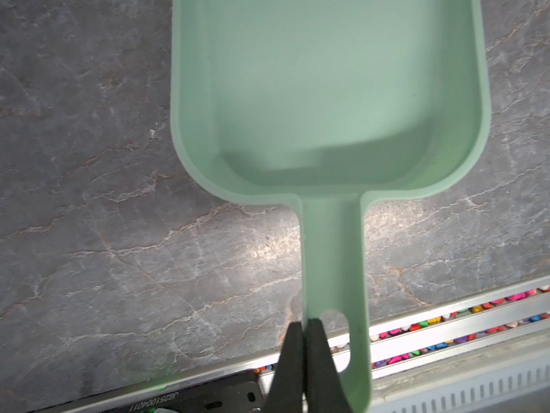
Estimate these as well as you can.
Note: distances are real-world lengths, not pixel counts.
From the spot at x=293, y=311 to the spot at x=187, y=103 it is 177 millimeters.
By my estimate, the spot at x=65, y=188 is 191 millimeters from the camera.
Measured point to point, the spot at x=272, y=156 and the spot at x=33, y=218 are 193 millimeters apart.
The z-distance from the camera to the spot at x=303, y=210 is 96 millimeters.
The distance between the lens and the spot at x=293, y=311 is 213 millimeters.
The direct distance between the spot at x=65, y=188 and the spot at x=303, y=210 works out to 192 millimeters.
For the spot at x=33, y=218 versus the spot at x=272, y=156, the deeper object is the spot at x=33, y=218.
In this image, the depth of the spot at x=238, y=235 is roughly 197 millimeters.
